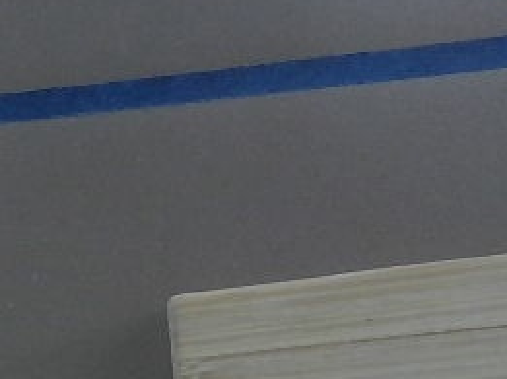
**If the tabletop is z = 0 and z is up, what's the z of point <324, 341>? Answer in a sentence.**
Its height is 0.7 inches.

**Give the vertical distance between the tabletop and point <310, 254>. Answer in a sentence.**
It's 0.0 inches up.

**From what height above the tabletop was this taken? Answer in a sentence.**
The camera is at 10.8 inches.

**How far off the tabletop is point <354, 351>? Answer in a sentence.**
Its height is 0.7 inches.

